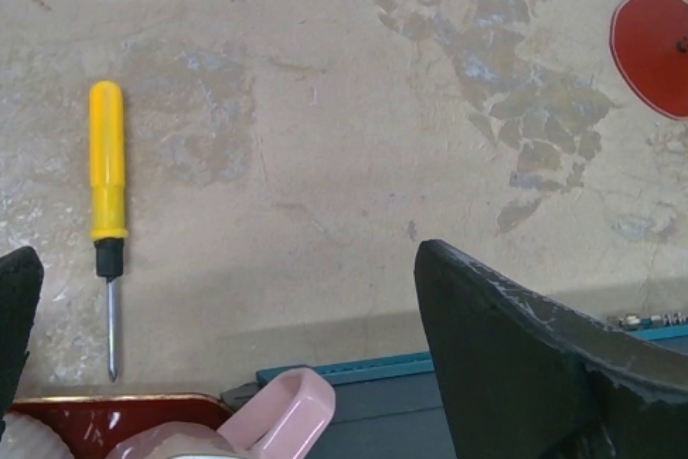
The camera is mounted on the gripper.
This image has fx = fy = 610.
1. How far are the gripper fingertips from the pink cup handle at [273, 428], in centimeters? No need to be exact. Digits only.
10
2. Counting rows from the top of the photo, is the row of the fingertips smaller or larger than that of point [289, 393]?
smaller
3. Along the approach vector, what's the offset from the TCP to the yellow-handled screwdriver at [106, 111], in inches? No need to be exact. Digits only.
6
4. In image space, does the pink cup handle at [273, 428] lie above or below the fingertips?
below
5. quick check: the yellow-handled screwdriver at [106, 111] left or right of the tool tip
left
